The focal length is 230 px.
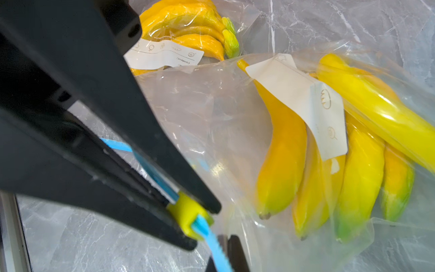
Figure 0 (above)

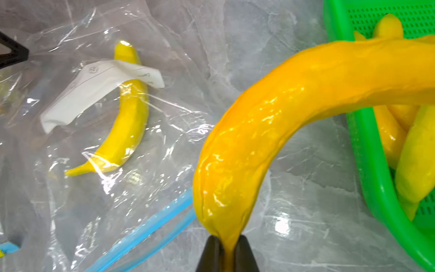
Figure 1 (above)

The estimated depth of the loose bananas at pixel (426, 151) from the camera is 7.7 in.
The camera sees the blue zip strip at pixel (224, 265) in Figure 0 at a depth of 3.0 in.
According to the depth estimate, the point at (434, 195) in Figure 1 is 9.3 in from the camera.
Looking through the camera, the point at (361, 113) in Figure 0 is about 9.1 in away.
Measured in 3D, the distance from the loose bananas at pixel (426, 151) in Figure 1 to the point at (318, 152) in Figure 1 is 3.9 in.
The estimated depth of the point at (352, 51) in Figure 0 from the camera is 12.9 in.
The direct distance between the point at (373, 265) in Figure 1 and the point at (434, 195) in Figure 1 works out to 3.8 in.
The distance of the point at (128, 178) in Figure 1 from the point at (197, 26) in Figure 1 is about 9.3 in.
